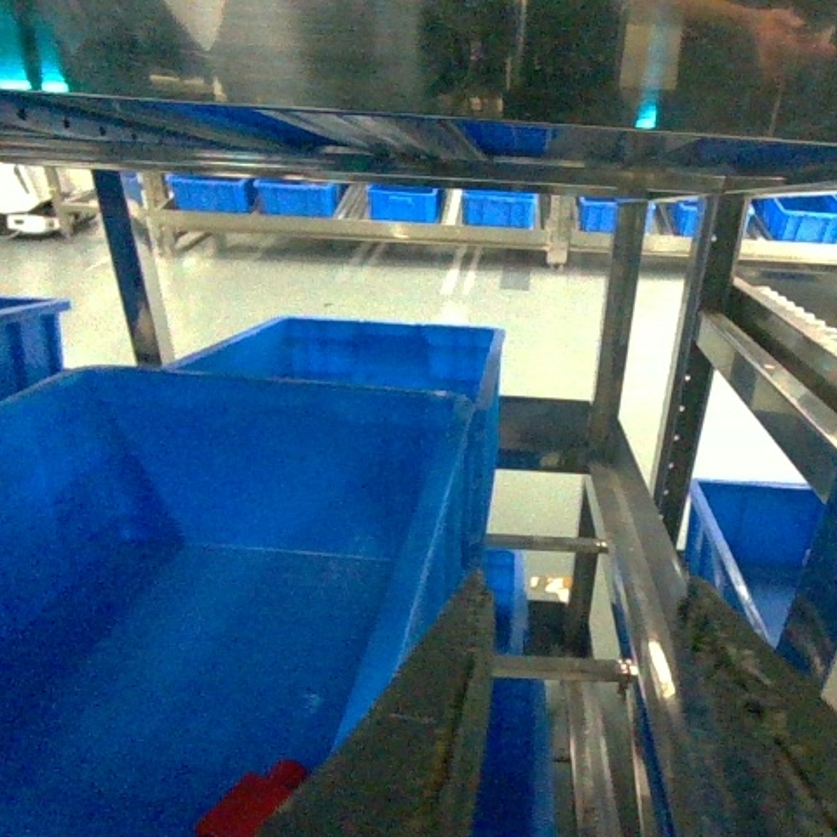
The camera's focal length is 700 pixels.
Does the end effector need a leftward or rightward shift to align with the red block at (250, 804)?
left
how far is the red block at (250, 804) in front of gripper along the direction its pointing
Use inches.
5.5 inches
